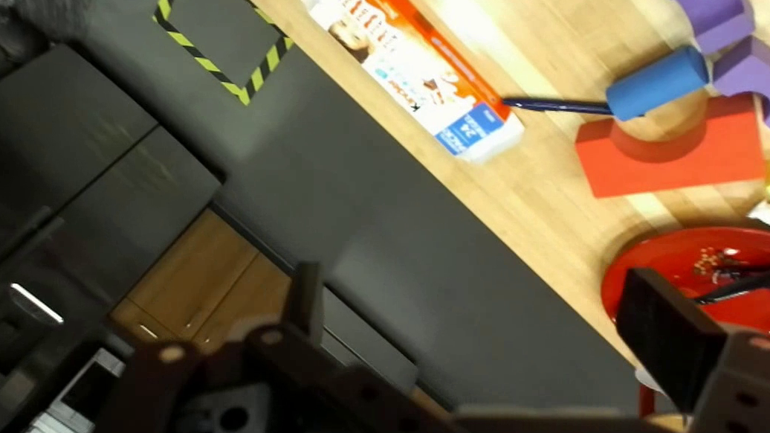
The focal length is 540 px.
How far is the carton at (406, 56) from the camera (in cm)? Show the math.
Physical span ≈ 8.3 cm
Edges: (378, 83), (436, 29)
Span in the image = √((436 − 378)² + (83 − 29)²) = 79 px
Distance = focal length × physical span ÷ span in the image = 540 × 8.3 ÷ 79 = 56.7 cm
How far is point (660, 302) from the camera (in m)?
0.139
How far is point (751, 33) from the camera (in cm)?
45.5
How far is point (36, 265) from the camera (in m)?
1.770
